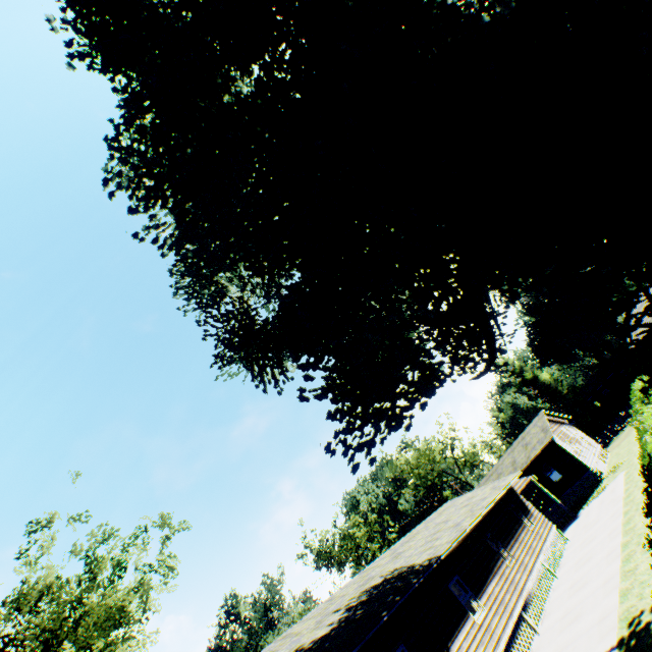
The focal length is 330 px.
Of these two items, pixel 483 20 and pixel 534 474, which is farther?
pixel 534 474

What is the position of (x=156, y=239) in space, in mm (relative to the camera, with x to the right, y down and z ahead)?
(-7069, -3588, 13586)

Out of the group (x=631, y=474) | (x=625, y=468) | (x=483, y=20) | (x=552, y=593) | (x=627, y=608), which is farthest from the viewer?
(x=625, y=468)

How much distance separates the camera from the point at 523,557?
18328 mm

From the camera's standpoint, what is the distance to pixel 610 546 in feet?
50.1

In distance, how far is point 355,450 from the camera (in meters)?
12.8

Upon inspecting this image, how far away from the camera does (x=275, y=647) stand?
43.8 ft

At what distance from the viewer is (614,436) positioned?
127 feet

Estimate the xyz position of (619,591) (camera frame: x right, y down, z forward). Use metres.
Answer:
(10.44, 9.43, 11.58)

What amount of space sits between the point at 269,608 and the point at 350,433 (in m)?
90.3

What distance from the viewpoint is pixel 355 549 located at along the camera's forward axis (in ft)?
184

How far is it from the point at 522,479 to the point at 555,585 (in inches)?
378

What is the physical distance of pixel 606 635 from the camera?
10234 millimetres

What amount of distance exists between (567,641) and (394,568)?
6.71 metres

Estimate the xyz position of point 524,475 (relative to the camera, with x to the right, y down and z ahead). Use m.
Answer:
(18.98, 14.30, 31.23)

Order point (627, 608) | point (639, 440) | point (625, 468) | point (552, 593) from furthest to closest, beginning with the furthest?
point (625, 468) → point (552, 593) → point (639, 440) → point (627, 608)

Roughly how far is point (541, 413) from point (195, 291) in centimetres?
3573

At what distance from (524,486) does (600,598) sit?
1751 centimetres

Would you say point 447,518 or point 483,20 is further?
point 447,518

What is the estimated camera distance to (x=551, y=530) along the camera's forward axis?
2180 cm

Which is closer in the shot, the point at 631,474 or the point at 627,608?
the point at 627,608

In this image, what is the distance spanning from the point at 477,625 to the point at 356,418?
33.5ft

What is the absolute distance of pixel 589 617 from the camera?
11.9m
